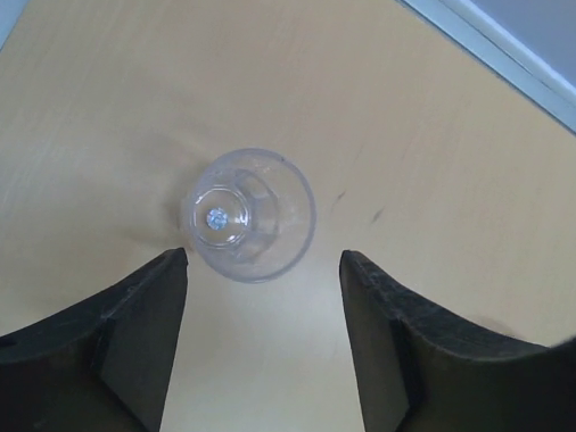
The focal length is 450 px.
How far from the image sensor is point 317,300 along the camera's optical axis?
0.984ft

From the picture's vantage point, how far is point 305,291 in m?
0.30

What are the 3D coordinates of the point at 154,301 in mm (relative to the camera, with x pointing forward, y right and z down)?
(111, -33, 21)

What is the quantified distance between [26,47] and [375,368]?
24.1 centimetres

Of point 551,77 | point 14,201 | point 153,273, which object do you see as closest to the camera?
point 153,273

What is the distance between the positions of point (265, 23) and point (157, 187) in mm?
129

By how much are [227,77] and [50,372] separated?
24.1 cm

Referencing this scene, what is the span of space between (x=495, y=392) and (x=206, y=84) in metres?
0.26

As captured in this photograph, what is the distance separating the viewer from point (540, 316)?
38.8 centimetres

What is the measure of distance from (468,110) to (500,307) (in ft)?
0.54

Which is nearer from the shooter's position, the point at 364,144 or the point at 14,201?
the point at 14,201

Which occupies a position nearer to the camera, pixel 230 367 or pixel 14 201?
pixel 14 201

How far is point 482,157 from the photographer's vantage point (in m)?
0.36

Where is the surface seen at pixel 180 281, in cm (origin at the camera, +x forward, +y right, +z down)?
(13.8, -3.3, 2.0)

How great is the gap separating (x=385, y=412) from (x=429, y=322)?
0.075 feet

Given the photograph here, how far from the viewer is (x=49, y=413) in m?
0.06

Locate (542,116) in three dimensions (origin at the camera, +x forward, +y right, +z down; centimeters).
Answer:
(39.4, 22.6, -8.8)

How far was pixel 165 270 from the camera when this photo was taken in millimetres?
121

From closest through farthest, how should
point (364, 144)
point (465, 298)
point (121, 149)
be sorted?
point (121, 149), point (364, 144), point (465, 298)

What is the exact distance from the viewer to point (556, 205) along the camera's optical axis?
39.9cm

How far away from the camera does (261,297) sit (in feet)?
0.93

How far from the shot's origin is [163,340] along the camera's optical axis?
0.392ft

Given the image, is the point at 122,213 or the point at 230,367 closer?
the point at 122,213
